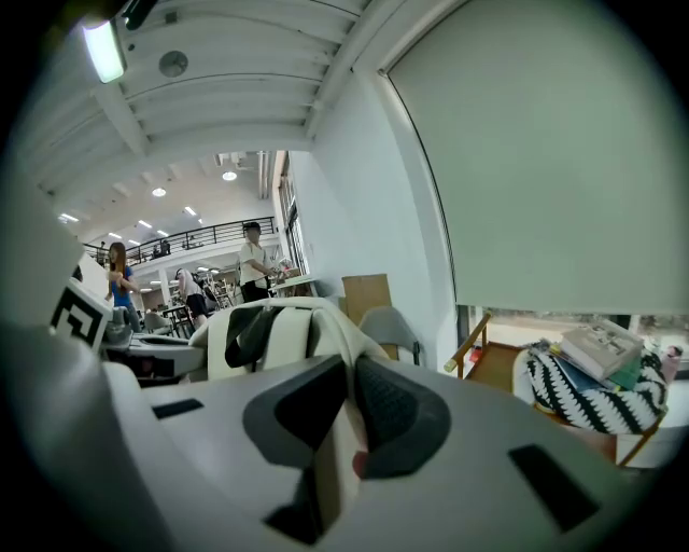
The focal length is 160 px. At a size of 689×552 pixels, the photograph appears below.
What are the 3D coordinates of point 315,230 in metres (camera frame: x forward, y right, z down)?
(2.169, -0.438, -0.627)

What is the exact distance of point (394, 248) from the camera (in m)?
0.99

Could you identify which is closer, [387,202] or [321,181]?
[387,202]

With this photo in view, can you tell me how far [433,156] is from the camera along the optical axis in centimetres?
77.6

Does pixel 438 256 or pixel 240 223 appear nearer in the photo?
pixel 438 256

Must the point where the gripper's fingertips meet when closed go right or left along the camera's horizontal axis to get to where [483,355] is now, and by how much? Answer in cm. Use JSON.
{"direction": "right", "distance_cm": 55.2}

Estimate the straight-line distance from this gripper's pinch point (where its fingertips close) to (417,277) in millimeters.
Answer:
858

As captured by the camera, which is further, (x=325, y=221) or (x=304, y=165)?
(x=304, y=165)

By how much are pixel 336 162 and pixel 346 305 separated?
4.687 feet

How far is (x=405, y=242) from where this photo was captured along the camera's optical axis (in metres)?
0.90

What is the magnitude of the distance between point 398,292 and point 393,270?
0.503ft

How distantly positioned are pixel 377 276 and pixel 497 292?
0.77m

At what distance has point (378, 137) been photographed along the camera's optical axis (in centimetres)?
84.7

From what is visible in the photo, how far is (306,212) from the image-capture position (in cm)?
240.5

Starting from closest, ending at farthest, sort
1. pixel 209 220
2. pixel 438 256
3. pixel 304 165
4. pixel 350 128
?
pixel 438 256 → pixel 350 128 → pixel 304 165 → pixel 209 220

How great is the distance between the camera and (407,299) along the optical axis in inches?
38.68

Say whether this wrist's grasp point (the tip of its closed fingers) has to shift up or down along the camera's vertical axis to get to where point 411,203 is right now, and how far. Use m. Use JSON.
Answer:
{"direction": "up", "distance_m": 0.434}

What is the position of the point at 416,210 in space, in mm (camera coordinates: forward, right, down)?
(764, 348, -332)

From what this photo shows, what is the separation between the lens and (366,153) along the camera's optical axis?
0.98 metres

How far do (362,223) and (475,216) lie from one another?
772 mm

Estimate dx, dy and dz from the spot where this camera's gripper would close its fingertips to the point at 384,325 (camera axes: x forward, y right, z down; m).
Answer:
(0.980, 0.263, 0.288)

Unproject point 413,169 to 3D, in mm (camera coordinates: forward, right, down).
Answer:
(771, 365, -585)

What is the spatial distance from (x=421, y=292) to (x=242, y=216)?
7.28 m

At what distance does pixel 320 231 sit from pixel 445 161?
1580 mm

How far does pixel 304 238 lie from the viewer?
2797 millimetres

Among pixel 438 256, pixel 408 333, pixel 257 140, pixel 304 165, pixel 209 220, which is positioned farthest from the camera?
pixel 209 220

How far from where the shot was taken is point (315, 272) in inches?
100.21
